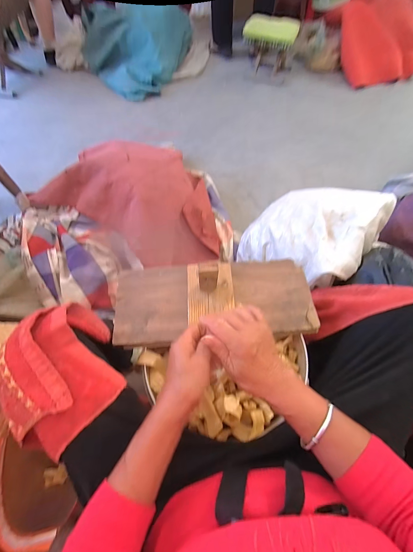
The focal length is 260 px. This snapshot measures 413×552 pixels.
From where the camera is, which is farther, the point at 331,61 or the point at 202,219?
the point at 331,61

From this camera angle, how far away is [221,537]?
25.6cm

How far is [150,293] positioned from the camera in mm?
522

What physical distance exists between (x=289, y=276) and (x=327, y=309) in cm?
11.0

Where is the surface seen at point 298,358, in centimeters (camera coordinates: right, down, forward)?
(18.3, 16.4, 51.5)

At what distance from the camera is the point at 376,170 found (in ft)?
3.82

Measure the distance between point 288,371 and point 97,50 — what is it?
6.397 ft

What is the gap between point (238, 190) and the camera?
3.578ft

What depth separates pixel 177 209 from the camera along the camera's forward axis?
0.82 metres

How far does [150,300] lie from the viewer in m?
0.52

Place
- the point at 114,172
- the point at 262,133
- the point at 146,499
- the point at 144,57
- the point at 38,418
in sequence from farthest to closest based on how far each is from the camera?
the point at 144,57 > the point at 262,133 > the point at 114,172 > the point at 38,418 > the point at 146,499

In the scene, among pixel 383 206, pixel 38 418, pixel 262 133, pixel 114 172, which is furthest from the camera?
pixel 262 133

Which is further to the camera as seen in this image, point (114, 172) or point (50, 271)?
point (114, 172)

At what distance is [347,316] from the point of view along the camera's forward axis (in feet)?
1.68

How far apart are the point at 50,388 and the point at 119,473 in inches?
5.39

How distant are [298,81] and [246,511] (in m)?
1.86

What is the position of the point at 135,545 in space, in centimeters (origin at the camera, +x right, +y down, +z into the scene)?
(-7.7, 29.5, 28.3)

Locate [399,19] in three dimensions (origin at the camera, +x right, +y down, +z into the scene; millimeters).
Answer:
(1124, -1491, 1507)

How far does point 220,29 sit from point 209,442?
2.06 meters

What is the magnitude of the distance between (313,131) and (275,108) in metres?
0.23

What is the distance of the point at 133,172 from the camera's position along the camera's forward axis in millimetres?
814

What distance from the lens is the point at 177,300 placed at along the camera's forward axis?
0.51m

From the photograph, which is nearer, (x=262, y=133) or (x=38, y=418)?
(x=38, y=418)
